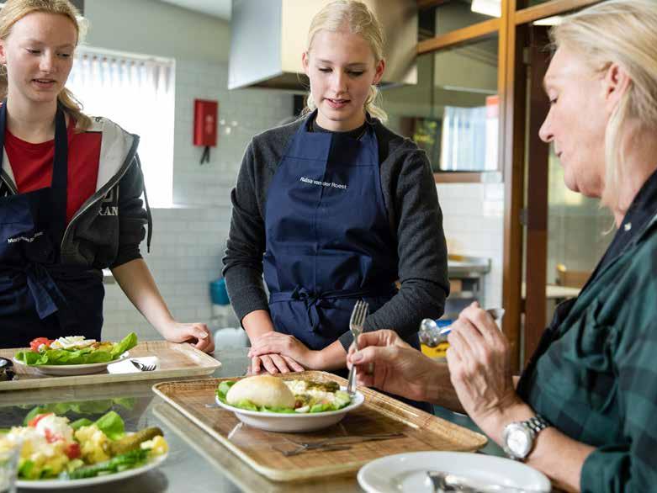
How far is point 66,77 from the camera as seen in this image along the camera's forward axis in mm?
2238

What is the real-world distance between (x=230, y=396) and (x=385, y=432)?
0.93 ft

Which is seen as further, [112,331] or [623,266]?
[112,331]

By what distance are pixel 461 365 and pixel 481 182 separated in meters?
4.47

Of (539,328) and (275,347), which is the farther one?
(539,328)

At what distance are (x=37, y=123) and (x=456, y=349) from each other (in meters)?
1.49

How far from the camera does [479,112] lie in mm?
6217

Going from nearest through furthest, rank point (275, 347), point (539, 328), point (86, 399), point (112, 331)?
1. point (86, 399)
2. point (275, 347)
3. point (539, 328)
4. point (112, 331)

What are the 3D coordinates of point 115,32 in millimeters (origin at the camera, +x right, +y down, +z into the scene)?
(-1919, -1931, 7288)

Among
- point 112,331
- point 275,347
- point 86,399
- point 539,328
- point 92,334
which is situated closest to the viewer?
point 86,399

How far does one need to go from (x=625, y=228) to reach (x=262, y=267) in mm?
1266

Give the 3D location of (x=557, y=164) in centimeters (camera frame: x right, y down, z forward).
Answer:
(161, -58, 571)

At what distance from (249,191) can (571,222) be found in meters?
3.98

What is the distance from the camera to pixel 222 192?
7.98m

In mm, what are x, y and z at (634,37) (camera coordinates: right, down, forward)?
(470, -321, 1248)

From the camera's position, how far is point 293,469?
1.17 m

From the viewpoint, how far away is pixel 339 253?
2.13 m

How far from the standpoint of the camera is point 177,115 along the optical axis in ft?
25.1

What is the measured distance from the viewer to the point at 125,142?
94.0 inches

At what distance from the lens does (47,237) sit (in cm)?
223

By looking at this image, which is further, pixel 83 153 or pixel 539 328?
pixel 539 328

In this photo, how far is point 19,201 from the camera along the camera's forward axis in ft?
7.23

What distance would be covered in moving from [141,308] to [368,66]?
100cm
